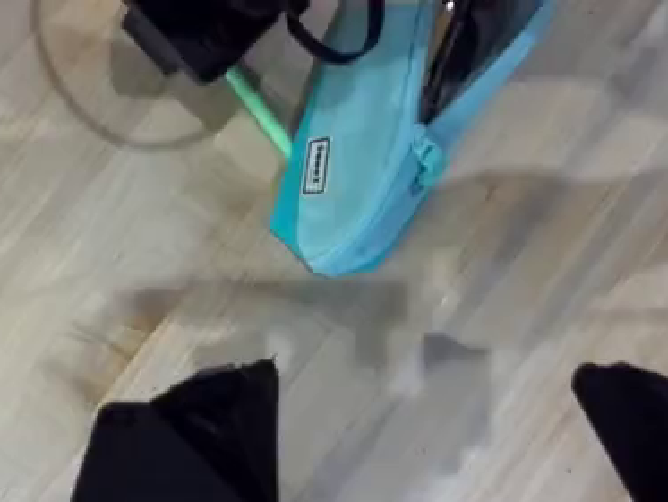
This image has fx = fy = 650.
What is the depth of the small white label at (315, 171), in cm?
38.0
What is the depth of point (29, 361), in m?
0.418
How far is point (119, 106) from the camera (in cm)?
42.6
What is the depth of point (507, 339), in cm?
43.1
